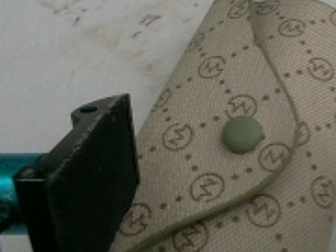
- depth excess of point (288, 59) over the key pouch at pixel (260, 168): 2.3 centimetres
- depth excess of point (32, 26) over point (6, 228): 10.1 centimetres
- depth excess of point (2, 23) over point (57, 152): 10.5 centimetres
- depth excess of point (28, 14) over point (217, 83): 7.6 centimetres
